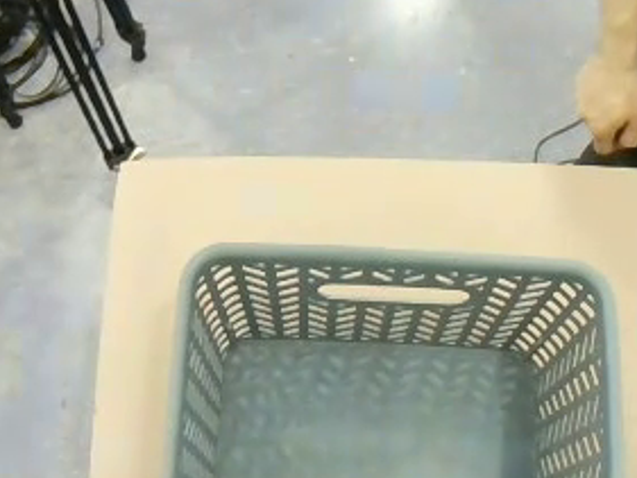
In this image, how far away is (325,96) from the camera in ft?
5.356

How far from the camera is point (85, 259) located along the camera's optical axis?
1.489m

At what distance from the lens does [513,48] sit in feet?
5.553

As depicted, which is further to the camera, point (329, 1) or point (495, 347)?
point (329, 1)

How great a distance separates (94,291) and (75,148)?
315 millimetres

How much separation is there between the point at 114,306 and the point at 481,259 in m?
0.253

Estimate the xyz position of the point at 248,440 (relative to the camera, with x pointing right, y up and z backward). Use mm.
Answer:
(-43, -124, -494)

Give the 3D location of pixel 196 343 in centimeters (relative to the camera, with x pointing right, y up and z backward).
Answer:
(-6.4, -5.4, -42.2)

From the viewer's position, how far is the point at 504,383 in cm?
51.1

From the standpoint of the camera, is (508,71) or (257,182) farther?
(508,71)

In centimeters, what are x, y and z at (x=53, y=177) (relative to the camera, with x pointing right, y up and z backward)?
(-52.0, 12.8, -156.1)

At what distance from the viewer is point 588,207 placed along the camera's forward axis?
22.38 inches

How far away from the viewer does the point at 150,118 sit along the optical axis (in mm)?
1611

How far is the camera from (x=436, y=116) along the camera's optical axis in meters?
1.617

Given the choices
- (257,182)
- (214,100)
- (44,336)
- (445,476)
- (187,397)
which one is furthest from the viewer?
(214,100)

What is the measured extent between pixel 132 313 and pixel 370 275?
0.606 ft

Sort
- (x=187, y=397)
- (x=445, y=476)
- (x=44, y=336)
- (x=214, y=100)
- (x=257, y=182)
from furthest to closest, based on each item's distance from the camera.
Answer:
(x=214, y=100), (x=44, y=336), (x=257, y=182), (x=445, y=476), (x=187, y=397)

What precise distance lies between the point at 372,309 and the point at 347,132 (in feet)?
3.781

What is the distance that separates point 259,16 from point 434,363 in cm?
134.1

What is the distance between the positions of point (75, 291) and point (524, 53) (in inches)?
40.82

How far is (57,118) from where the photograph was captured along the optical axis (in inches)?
63.76

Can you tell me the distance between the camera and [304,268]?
42.7 centimetres

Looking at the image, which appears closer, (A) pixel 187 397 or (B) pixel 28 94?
(A) pixel 187 397
